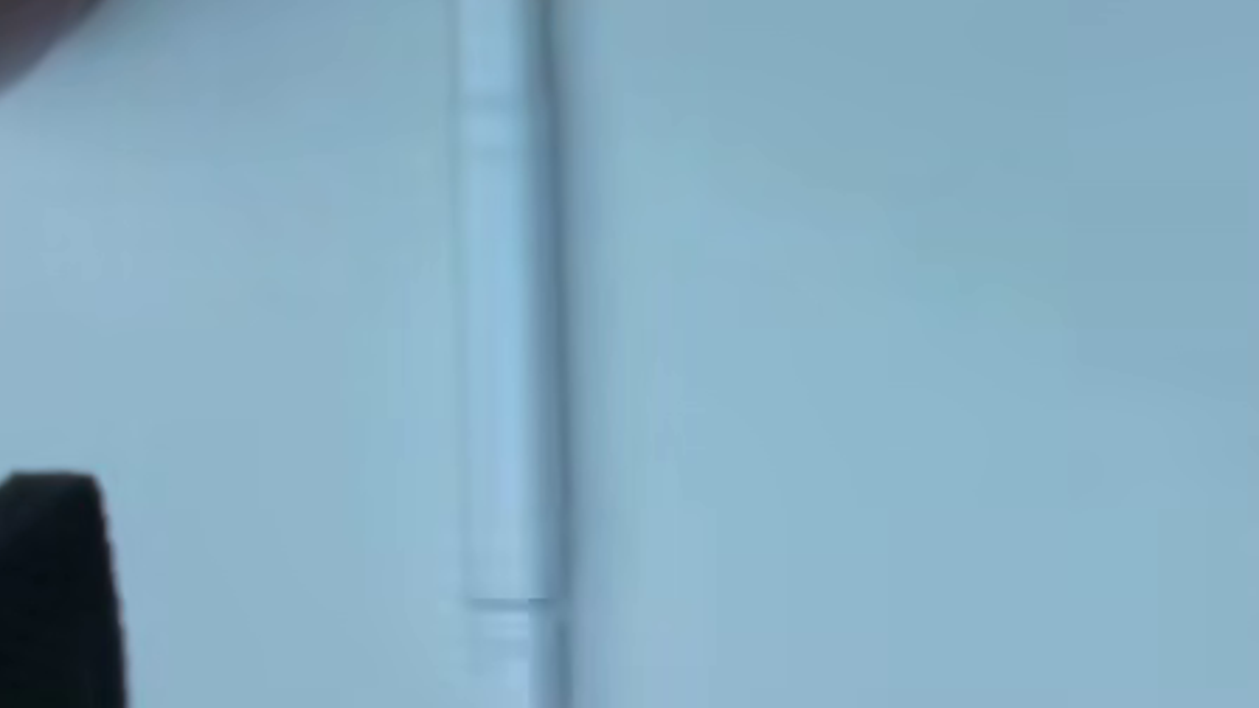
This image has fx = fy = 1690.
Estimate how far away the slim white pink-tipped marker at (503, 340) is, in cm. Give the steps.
Real size ≈ 1.8 cm
Edge pixels: (459, 341), (566, 339)
Size in pixels = sqrt((566 - 459)^2 + (341 - 339)^2) = 107 px
Distance = focal length * real size / size in pixels = 1690 * 1.8 / 107 = 28.4 cm
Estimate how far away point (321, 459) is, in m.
0.301
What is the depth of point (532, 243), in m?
0.282
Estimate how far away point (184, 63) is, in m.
0.285
